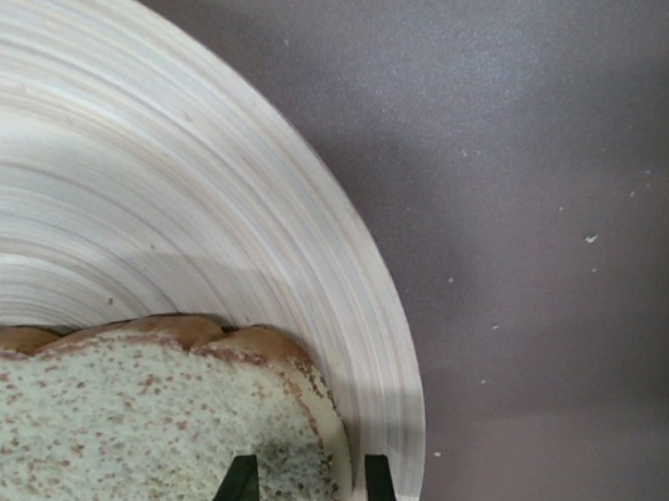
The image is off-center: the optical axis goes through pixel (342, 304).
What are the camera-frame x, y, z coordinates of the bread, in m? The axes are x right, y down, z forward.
[-0.076, 0.041, 0.164]
